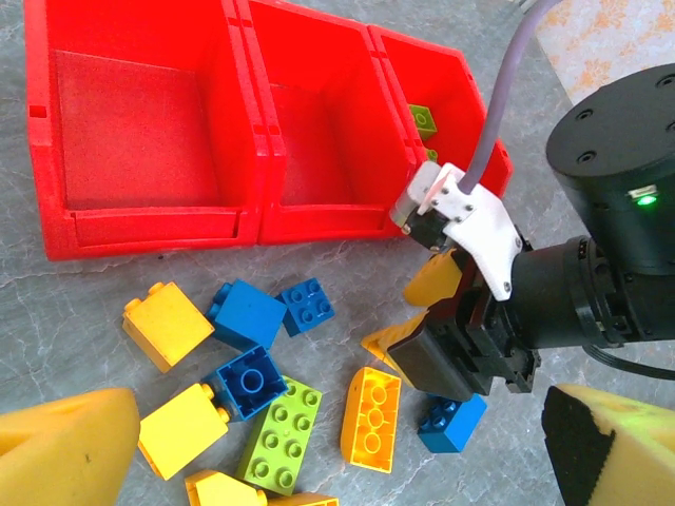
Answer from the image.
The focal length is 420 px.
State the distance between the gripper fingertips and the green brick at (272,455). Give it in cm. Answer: roughly 17.8 centimeters
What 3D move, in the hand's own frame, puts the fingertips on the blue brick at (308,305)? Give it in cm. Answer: left 2.1 centimeters / down 8.9 centimeters / forward 18.1 centimeters
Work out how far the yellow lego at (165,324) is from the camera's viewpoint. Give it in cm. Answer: roughly 23.3 centimeters
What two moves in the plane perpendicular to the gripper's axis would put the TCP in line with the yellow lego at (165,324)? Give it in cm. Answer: left 9.7 centimeters / down 6.5 centimeters
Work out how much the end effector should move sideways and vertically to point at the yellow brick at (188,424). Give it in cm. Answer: left 7.9 centimeters / down 10.5 centimeters
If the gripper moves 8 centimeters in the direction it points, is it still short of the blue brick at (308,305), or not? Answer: yes
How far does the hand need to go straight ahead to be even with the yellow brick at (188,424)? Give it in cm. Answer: roughly 8.8 centimeters
